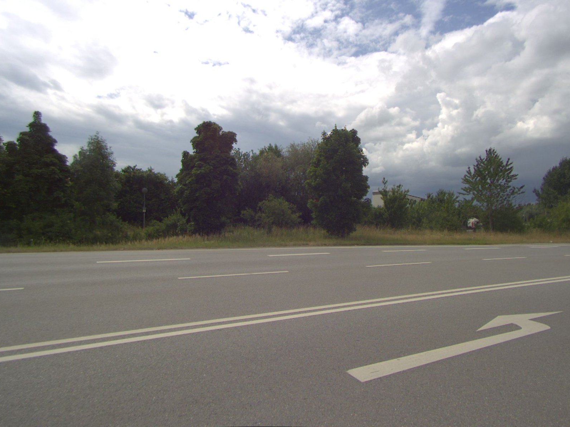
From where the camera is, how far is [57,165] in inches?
888

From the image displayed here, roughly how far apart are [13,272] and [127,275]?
2717 millimetres

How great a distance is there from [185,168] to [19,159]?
10078 mm

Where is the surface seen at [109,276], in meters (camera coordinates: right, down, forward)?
(-3.99, 1.37, 7.74)

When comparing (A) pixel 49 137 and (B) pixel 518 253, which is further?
(A) pixel 49 137

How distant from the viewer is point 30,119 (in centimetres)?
2204

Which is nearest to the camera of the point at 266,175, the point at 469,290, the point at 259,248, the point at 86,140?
the point at 469,290

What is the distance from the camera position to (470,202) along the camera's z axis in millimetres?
41633

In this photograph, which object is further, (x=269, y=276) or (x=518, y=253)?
(x=518, y=253)

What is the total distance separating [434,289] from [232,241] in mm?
13219

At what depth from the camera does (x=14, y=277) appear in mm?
7211

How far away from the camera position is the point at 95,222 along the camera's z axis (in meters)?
24.9

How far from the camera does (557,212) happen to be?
42863mm

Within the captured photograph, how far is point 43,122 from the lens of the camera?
884 inches

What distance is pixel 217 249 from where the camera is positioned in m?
14.3

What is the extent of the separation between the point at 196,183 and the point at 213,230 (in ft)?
11.0

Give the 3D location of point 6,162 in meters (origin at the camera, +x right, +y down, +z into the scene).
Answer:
(-17.27, -3.03, 20.90)

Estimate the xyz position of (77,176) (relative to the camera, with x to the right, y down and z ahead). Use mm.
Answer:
(-14321, -2446, 23422)

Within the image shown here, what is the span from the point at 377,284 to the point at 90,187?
2204 centimetres

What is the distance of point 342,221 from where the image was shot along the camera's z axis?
26553 millimetres

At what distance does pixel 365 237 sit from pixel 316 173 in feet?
18.7

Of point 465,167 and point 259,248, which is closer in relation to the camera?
point 259,248

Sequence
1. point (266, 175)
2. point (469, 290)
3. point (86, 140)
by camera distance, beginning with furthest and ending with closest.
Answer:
point (266, 175) > point (86, 140) > point (469, 290)
